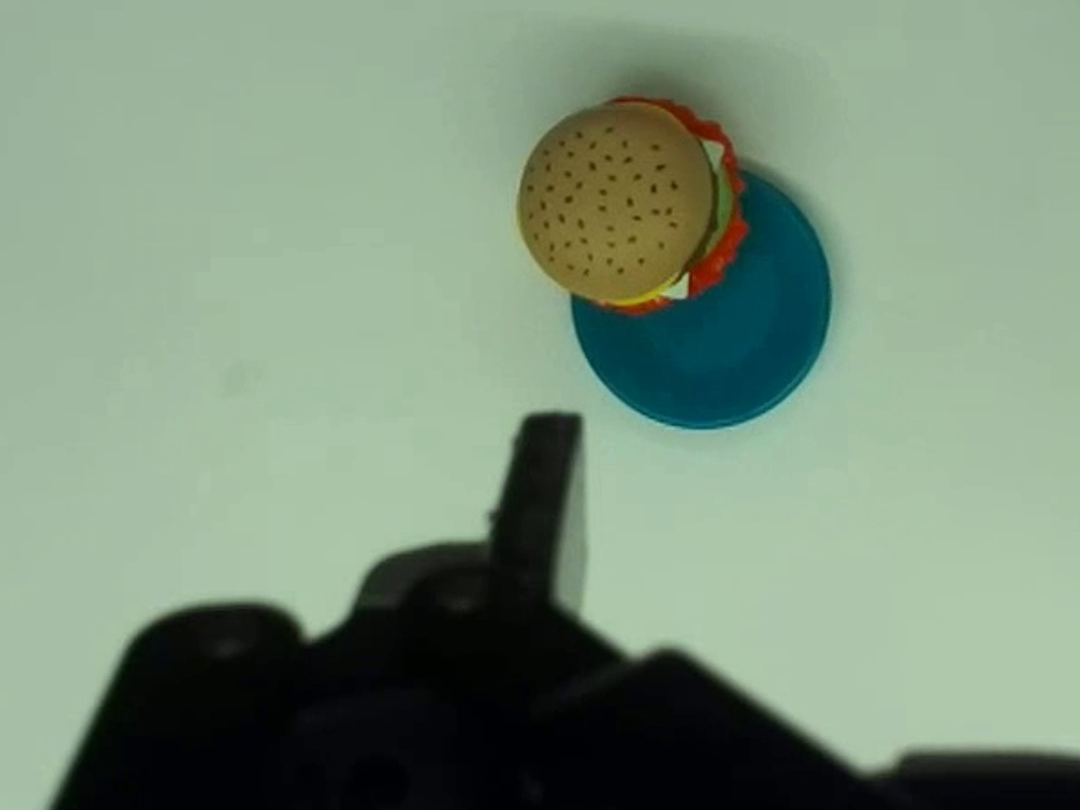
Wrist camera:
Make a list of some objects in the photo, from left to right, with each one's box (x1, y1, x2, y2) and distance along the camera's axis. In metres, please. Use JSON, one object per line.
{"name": "toy hamburger", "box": [516, 98, 747, 313], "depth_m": 0.434}
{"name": "blue plate", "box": [573, 172, 832, 429], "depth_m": 0.497}

